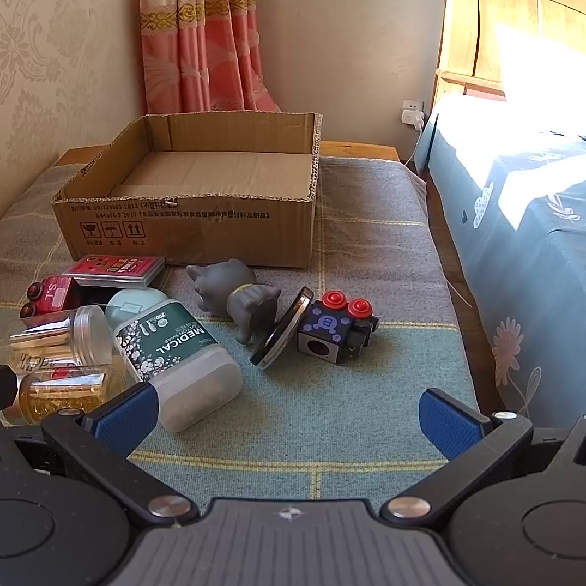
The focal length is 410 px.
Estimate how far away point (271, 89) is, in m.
1.437
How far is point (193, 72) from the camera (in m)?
0.907
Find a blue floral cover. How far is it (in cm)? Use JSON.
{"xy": [577, 244], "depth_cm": 61.3}
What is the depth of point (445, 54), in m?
1.156
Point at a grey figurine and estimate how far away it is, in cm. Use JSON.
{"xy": [229, 291], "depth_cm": 31.5}
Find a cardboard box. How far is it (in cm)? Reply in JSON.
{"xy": [217, 163], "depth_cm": 52.2}
